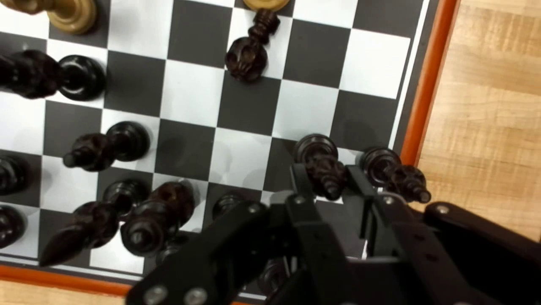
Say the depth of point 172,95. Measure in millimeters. 213 mm
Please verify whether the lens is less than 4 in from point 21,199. No
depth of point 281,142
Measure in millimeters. 218 mm
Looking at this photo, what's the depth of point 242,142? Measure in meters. 0.219 m
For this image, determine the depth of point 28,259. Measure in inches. 9.2 in
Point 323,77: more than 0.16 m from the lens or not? Yes
